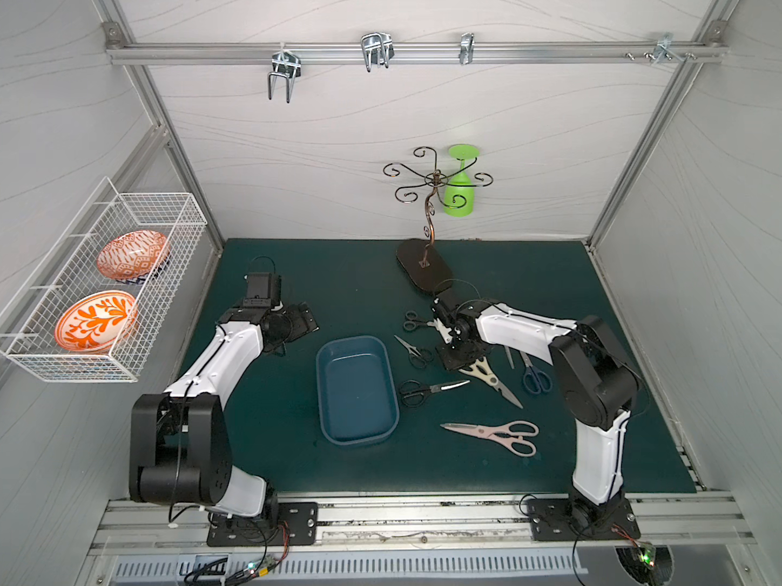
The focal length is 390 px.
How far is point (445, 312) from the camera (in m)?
0.809
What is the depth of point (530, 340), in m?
0.601
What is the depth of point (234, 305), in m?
0.703
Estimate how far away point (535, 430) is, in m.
0.864
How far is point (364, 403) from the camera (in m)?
0.896
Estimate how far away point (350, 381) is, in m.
0.940
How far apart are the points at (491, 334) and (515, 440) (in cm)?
30.9
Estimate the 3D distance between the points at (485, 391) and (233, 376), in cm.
59.3
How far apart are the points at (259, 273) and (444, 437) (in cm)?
52.4
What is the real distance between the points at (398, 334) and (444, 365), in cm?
19.3
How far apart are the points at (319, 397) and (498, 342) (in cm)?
40.3
